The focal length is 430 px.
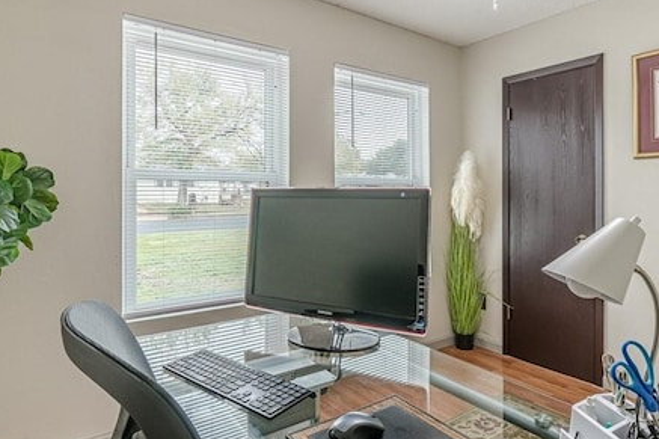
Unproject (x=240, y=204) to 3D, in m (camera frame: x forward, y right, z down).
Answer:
(2.54, -0.50, -0.09)

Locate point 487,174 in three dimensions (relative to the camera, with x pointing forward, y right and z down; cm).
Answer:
(333, 127, -36)

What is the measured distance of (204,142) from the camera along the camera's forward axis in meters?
2.40

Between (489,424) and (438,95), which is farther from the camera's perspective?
(438,95)

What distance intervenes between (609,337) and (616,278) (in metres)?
2.20

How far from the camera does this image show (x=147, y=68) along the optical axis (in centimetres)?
224

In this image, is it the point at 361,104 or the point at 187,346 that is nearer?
the point at 187,346

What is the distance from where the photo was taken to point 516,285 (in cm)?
314

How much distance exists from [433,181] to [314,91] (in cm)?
124

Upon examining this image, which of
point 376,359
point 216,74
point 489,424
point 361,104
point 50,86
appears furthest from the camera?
point 361,104

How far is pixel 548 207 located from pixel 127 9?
9.11ft

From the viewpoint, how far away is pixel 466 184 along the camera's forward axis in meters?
3.21

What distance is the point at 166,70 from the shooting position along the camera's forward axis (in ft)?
7.51

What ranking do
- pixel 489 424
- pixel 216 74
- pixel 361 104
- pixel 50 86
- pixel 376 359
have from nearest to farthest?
pixel 489 424 → pixel 376 359 → pixel 50 86 → pixel 216 74 → pixel 361 104

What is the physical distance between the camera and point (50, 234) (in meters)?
2.03

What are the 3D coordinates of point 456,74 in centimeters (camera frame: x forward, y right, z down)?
(348, 107, -122)

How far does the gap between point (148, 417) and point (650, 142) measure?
9.30ft

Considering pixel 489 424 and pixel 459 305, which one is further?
pixel 459 305

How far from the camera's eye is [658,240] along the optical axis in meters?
2.36

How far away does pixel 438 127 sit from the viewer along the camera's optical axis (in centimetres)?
337

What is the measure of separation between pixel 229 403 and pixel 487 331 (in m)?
2.66

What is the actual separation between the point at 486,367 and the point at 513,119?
182cm

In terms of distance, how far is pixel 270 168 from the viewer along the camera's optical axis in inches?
103
